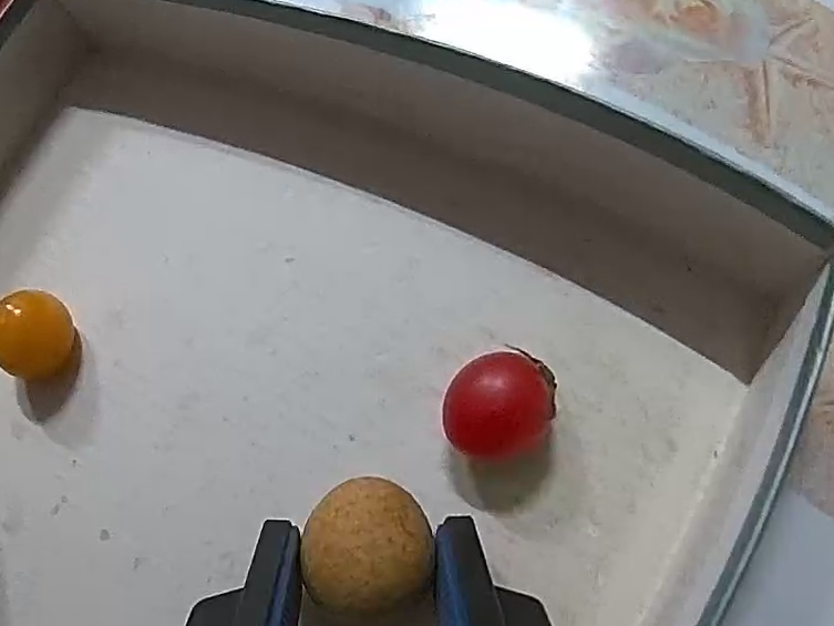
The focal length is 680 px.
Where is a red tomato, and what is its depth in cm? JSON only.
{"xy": [500, 407], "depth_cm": 11.7}
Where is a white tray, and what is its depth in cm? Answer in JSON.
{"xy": [284, 216], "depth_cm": 15.3}
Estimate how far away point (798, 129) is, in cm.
13.3
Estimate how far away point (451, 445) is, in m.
0.133
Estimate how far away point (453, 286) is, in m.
0.141
